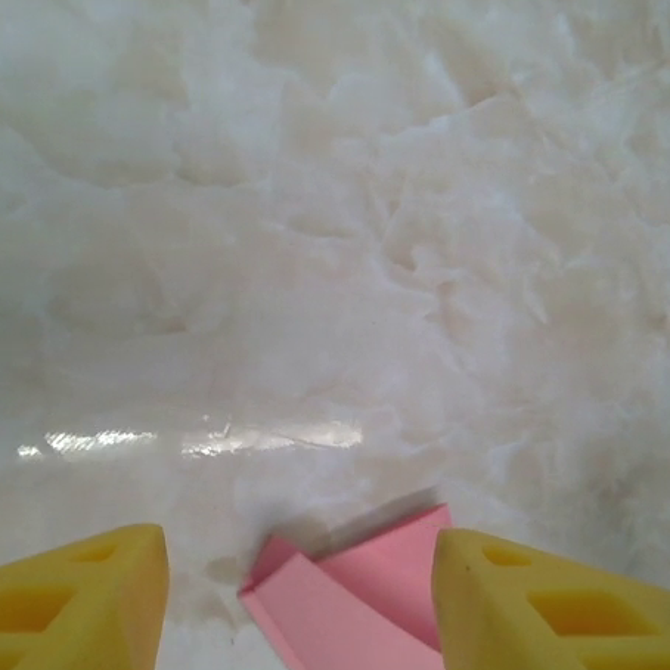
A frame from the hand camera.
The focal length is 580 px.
Along the gripper's pointing direction, would the pink-red folded paper plane seen at (366, 619) lie beyond a 4 inches advance?
Answer: nope
hmm, the pink-red folded paper plane seen at (366, 619)... left of my hand or right?
Answer: right
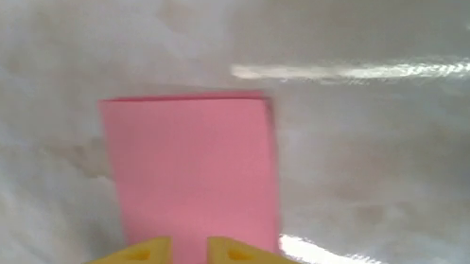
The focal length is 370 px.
Along the gripper's pointing direction, would the pink sheet seen at (193, 167) lie beyond a 6 inches advance?
Answer: nope
